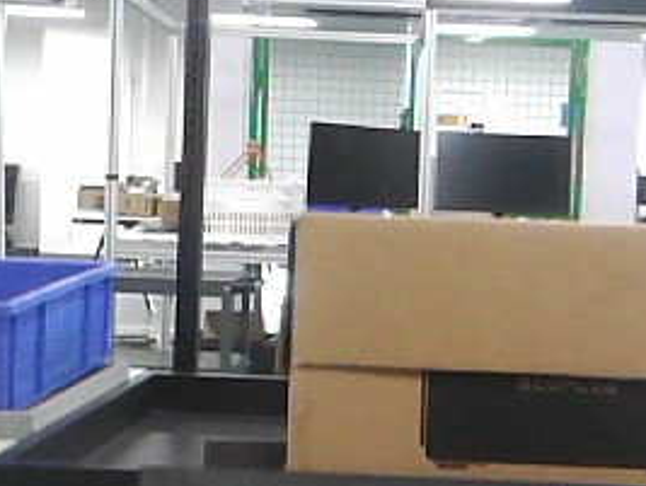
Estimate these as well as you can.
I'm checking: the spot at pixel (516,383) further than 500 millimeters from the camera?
Yes.
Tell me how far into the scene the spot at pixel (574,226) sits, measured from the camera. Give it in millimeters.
977 millimeters.
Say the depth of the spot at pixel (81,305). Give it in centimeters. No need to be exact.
180 centimeters.
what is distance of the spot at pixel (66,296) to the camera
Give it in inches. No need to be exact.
69 inches.
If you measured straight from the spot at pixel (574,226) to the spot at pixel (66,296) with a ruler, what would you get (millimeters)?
968 millimeters.
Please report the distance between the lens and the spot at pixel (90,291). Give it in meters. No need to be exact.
1.84 meters.
